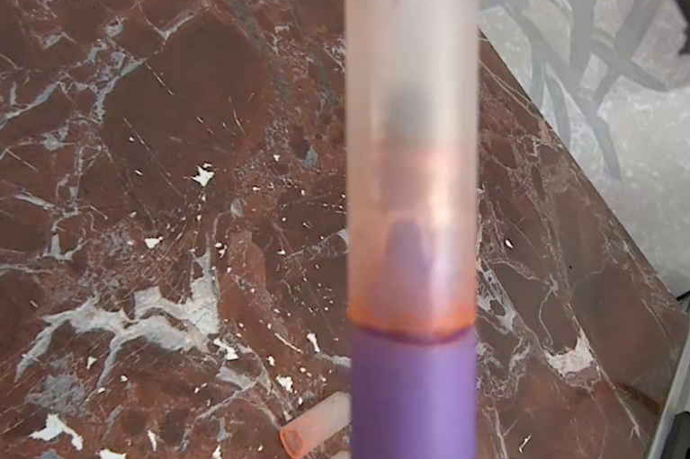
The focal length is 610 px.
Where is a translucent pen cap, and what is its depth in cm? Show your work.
Pixel: (408, 8)
Endpoints: (347, 153), (476, 153)
Apparent size = 476 − 347 = 129 px
Real size ≈ 1.4 cm
Depth = focal length × real size ÷ apparent size = 610 × 1.4 ÷ 129 = 6.6 cm
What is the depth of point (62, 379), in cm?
23.1
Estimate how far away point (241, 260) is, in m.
0.308
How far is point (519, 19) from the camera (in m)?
0.690
